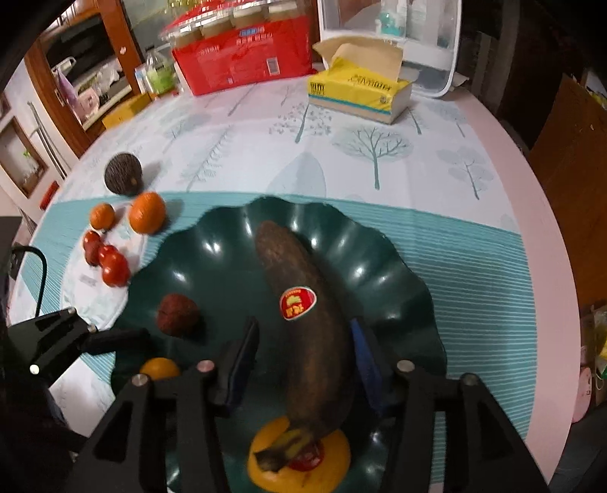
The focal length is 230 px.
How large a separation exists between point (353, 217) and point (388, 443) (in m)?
0.17

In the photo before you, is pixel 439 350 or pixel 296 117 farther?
pixel 296 117

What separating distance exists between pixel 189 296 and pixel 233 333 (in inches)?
1.98

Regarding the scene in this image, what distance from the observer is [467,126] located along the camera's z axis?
26.2 centimetres

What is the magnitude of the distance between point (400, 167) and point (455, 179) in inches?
2.66

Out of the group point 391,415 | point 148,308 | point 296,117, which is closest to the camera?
point 391,415

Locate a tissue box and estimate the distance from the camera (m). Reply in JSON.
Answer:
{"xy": [360, 91], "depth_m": 0.239}

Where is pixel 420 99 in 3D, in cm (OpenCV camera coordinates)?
(20.8, -29.2, 30.5)

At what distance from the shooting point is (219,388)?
6.9cm

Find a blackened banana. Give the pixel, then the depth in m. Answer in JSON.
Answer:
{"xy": [307, 326], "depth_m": 0.112}

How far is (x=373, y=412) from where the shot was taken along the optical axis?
11.6 centimetres

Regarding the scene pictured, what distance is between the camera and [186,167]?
0.26 metres

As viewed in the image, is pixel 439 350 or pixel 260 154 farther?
pixel 260 154

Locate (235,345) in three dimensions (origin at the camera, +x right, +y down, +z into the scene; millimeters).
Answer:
(-30, 36, 91)

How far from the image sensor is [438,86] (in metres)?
0.28

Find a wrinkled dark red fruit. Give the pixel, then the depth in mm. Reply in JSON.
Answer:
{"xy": [177, 314], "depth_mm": 135}

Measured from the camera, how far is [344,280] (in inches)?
6.18

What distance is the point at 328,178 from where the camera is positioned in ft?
0.72

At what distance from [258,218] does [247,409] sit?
13.8cm

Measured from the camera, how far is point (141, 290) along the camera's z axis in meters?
0.16

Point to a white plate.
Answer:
(84, 280)

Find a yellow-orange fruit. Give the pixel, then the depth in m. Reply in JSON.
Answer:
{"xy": [159, 368], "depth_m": 0.119}

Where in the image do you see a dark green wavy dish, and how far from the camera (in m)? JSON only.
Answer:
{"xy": [212, 273], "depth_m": 0.175}
